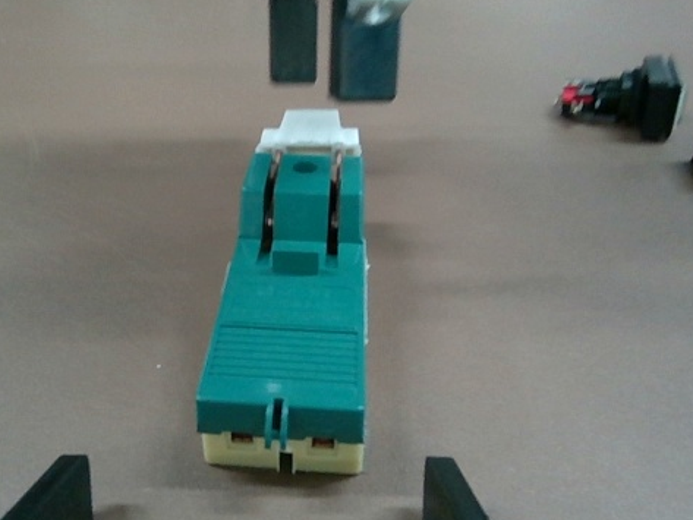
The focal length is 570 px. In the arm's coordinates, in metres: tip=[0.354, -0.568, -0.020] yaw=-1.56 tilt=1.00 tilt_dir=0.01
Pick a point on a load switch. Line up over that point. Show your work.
Load switch: pixel (287, 346)
Going straight down, the gripper lands at: (259, 491)
Offset right in the picture ≈ 0.008 m
Offset up in the picture ≈ 0.020 m
Picture right, in the arm's axes = (cos(yaw), sin(yaw)) = (cos(-1.56), sin(-1.56)) = (0.011, -1.000)
Picture up, in the arm's axes = (-sin(yaw), cos(yaw)) = (1.000, 0.011)
Move = offset right * picture right + offset up * picture up = 0.008 * (0.011, -1.000) + 0.020 * (1.000, 0.011) = (0.020, -0.008) m
Target = tip + move = (0.354, -0.568) + (0.020, -0.008) = (0.374, -0.576) m
Length of the move = sqrt(0.020^2 + (-0.008)^2) = 0.022 m
Already lined up (within 0.02 m)? 0.022 >= 0.02, so no
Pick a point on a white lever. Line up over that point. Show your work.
White lever: pixel (309, 134)
Going straight down, the gripper lands at: (259, 491)
Offset right in the picture ≈ 0.016 m
Offset up in the picture ≈ 0.114 m
Picture right, in the arm's axes = (cos(yaw), sin(yaw)) = (cos(-1.56), sin(-1.56)) = (0.011, -1.000)
Picture up, in the arm's axes = (-sin(yaw), cos(yaw)) = (1.000, 0.011)
Move = offset right * picture right + offset up * picture up = 0.016 * (0.011, -1.000) + 0.114 * (1.000, 0.011) = (0.114, -0.015) m
Target = tip + move = (0.354, -0.568) + (0.114, -0.015) = (0.468, -0.583) m
Length of the move = sqrt(0.114^2 + (-0.015)^2) = 0.115 m
Already lined up (within 0.02 m)? 0.115 >= 0.02, so no
